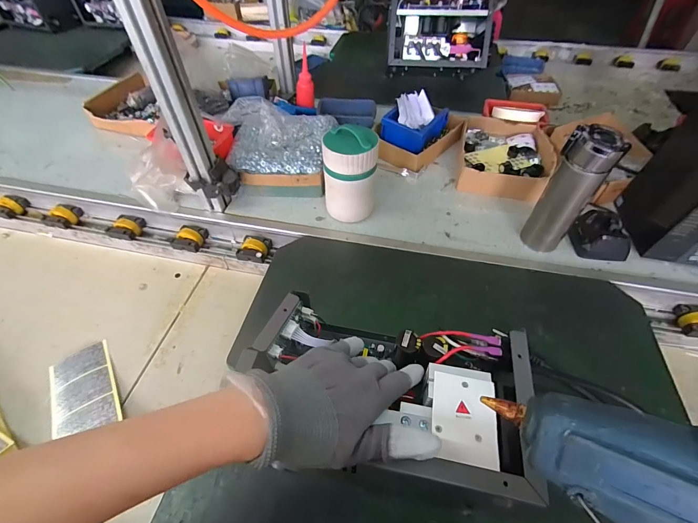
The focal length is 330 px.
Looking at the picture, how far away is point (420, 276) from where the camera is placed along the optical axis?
0.55m

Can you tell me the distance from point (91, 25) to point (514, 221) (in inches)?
73.94

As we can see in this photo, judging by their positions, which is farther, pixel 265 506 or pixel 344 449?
pixel 265 506

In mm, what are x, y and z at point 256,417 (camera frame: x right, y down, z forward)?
(-57, 96, 202)

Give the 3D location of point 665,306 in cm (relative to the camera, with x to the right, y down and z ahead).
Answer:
(54.1, 7.8, 56.4)

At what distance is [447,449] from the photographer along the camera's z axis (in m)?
0.26

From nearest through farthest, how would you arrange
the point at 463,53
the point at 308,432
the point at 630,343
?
the point at 308,432
the point at 630,343
the point at 463,53

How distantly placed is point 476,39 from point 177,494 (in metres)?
1.27

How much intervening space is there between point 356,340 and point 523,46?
153.3 cm

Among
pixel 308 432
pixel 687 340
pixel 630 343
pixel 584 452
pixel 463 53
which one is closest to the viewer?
pixel 584 452

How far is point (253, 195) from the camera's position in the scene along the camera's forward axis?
0.67 m

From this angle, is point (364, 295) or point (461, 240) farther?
point (461, 240)

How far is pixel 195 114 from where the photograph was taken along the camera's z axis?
1.729 feet

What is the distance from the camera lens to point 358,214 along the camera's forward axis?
62.4 cm

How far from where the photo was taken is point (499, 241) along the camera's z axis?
0.61 metres

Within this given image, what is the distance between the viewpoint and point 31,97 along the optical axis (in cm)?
111.8

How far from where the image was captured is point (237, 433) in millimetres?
198

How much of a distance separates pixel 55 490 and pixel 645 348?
0.64 meters

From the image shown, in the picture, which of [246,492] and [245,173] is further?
[245,173]

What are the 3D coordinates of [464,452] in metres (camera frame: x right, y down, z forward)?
(0.089, 0.148, 0.255)

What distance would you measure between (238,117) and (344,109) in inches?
11.60

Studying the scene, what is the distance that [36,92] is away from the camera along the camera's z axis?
3.680 feet

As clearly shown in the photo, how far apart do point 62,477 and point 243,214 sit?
1.789 ft
